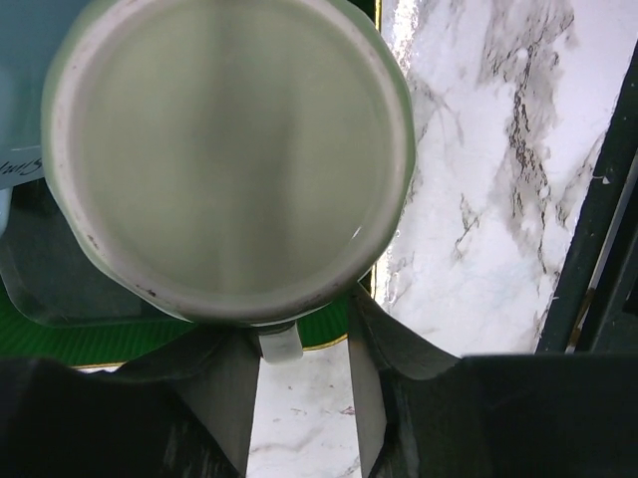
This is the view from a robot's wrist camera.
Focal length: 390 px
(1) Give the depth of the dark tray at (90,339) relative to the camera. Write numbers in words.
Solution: Nineteen centimetres
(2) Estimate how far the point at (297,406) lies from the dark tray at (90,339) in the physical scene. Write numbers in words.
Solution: Twelve centimetres
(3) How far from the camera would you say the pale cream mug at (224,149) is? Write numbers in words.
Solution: Ten centimetres
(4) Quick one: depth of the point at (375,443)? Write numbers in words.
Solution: Eight centimetres
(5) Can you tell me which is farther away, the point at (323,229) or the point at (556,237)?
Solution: The point at (556,237)
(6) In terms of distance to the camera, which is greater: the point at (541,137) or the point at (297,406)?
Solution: The point at (297,406)
